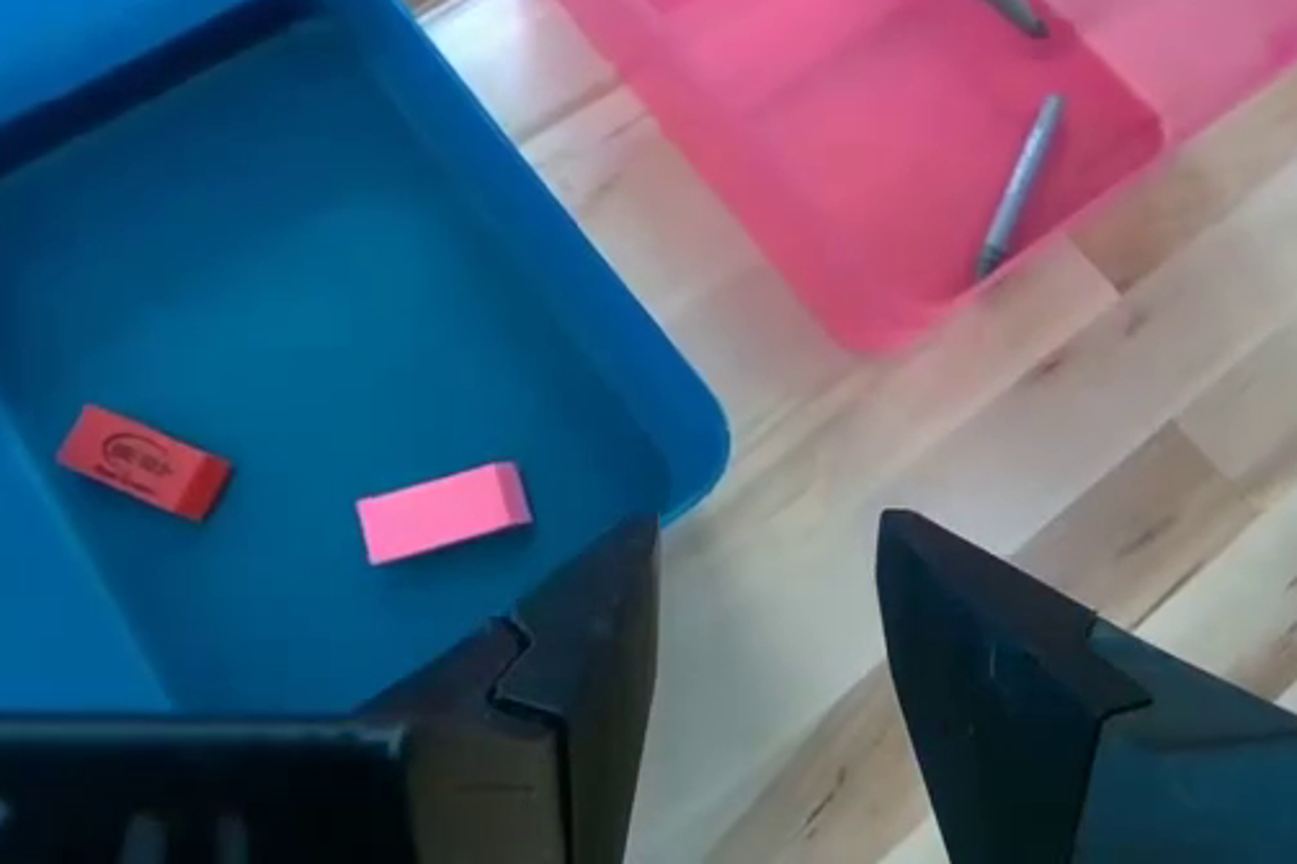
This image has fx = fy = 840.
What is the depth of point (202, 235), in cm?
29.2
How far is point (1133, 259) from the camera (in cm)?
31.3
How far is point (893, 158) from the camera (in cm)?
32.0
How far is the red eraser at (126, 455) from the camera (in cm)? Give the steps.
Actual size ≈ 5.1 cm
Opposite edges: (71, 431), (220, 496)
Apparent size = √((220 - 71)² + (496 - 431)²) = 163 px
Depth = focal length · actual size / apparent size = 840 · 5.1 / 163 = 26.3 cm
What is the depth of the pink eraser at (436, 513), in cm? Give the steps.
Actual size ≈ 5.2 cm
Opposite edges: (361, 535), (525, 489)
Apparent size = √((525 - 361)² + (535 - 489)²) = 170 px
Depth = focal length · actual size / apparent size = 840 · 5.2 / 170 = 25.7 cm
